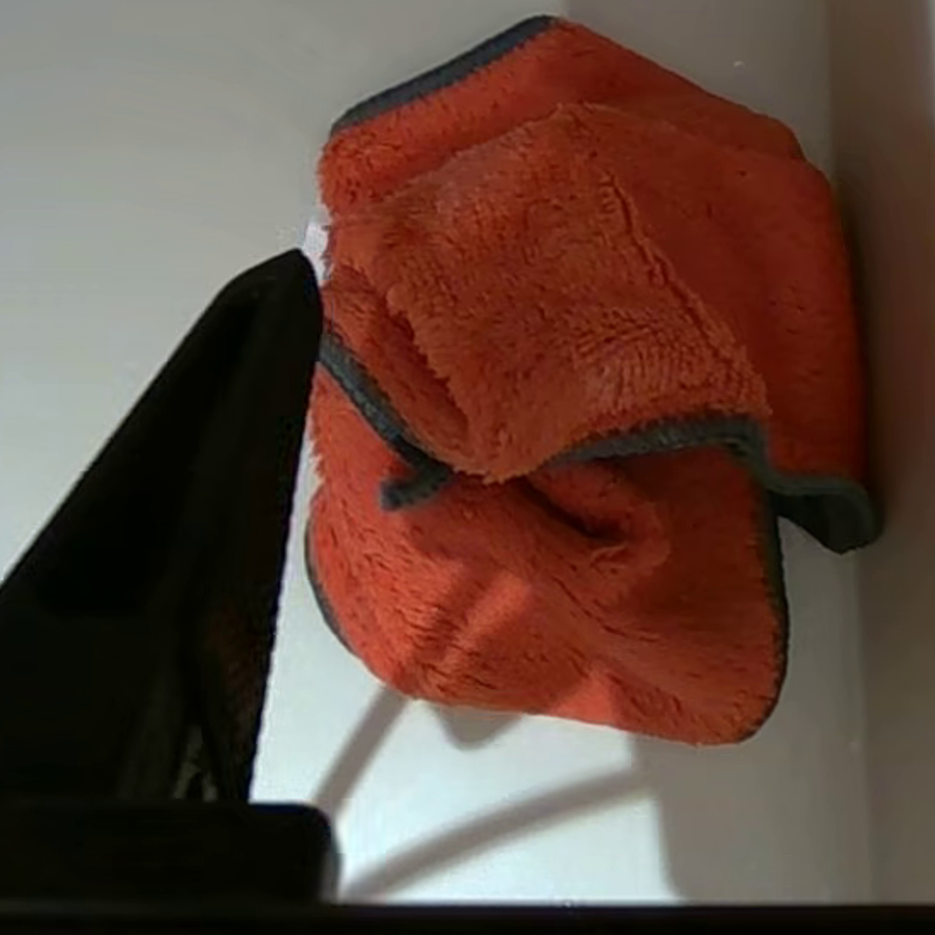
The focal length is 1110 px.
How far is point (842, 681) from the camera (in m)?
0.236
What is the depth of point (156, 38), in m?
0.245
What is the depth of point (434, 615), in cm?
21.3
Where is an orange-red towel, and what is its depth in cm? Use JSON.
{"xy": [591, 374], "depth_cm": 16.7}
